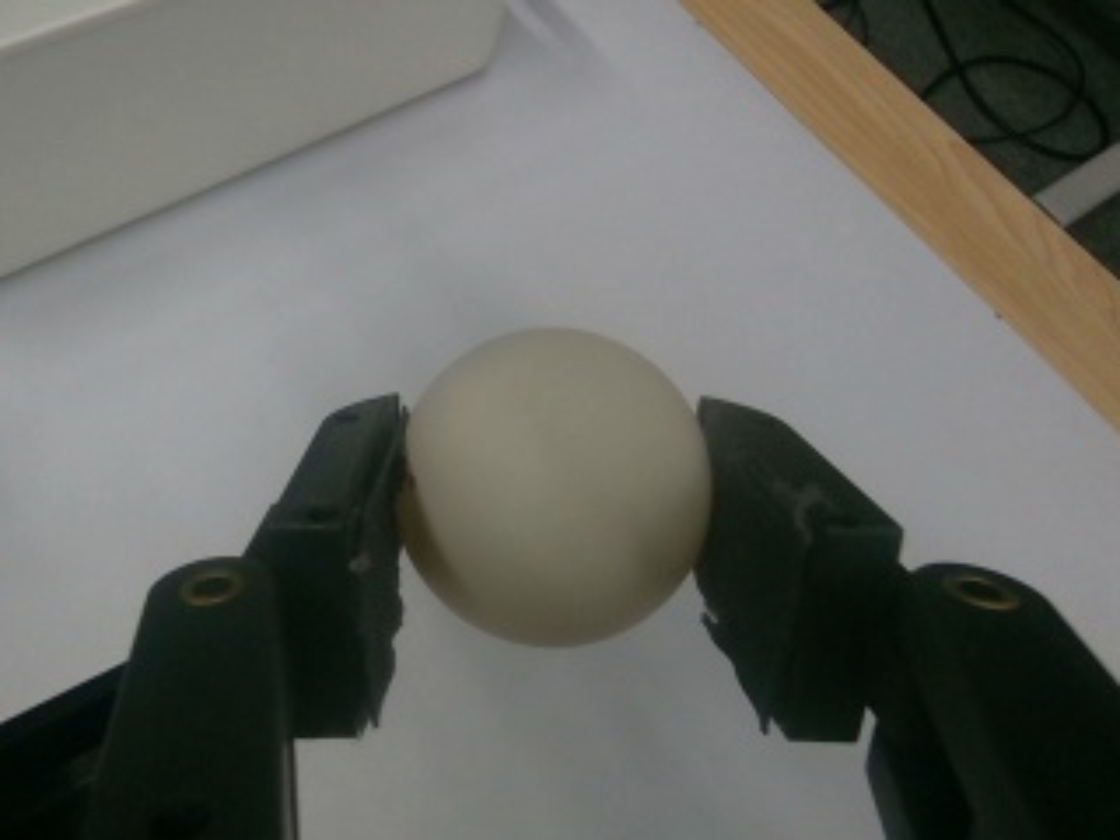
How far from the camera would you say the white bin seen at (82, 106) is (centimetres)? It's 23.0 centimetres away.
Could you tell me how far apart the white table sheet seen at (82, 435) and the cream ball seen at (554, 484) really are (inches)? Looks like 8.8 inches.
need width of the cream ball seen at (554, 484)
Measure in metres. Around 0.036 metres, I'd say.
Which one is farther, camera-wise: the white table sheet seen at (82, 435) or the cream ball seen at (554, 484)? I think the white table sheet.
